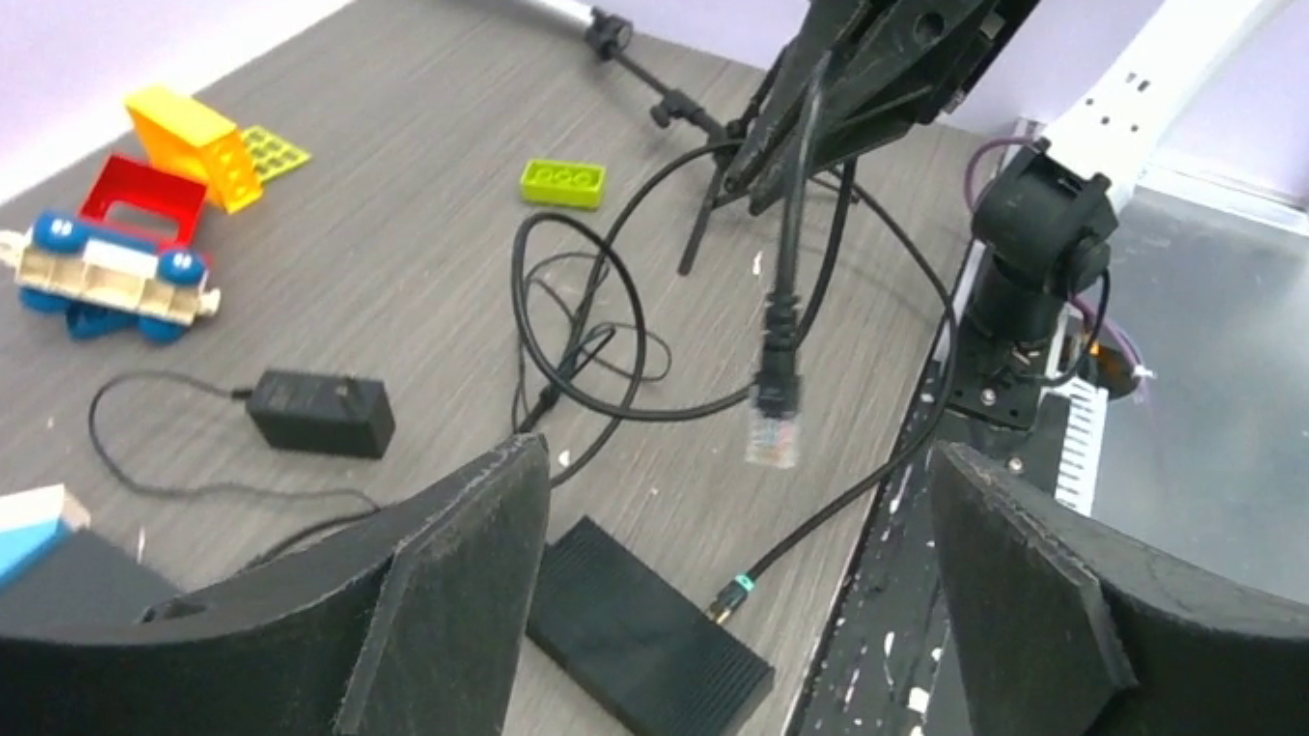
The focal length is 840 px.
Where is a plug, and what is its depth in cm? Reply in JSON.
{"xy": [321, 414], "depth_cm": 48.8}
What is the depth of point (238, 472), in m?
0.505
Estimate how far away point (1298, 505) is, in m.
0.558
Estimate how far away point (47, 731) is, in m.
0.046
